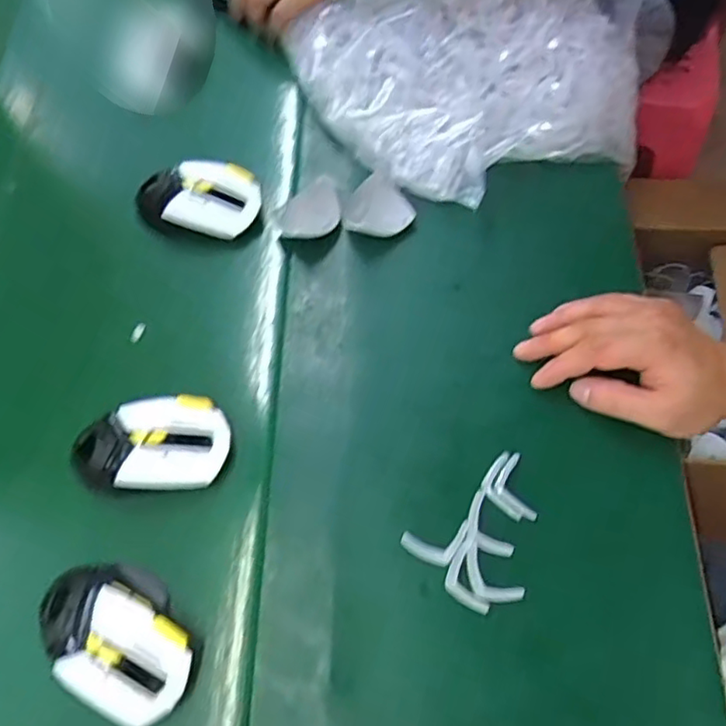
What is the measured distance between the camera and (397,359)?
48.2 cm

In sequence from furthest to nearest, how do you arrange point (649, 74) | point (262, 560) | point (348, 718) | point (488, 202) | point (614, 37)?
point (649, 74), point (614, 37), point (488, 202), point (262, 560), point (348, 718)

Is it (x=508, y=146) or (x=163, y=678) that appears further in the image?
(x=508, y=146)

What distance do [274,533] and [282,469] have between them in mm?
46

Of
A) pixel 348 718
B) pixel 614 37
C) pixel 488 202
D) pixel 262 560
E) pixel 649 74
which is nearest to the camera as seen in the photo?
pixel 348 718

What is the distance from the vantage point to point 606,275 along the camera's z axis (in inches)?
22.47

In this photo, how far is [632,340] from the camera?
428mm

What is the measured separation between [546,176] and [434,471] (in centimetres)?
30.2

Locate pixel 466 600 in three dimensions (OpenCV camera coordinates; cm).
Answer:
(6.9, 15.9, 40.9)

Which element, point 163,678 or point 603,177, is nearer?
point 163,678

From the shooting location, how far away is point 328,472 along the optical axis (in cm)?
45.3

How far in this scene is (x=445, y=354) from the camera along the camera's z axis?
19.27 inches

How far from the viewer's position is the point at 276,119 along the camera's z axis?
2.364 feet

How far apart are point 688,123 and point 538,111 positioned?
526 millimetres

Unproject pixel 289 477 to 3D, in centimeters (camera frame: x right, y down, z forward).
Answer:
(-5.4, 8.4, 45.7)

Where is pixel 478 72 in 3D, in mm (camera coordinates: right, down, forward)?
(112, -279, 595)

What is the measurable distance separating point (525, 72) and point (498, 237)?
172 millimetres

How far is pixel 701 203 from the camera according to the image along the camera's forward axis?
1.234 m

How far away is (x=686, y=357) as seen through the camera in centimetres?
42.2

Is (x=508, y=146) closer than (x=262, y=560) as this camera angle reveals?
No

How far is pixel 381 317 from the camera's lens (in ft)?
1.648

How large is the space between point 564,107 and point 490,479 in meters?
0.344
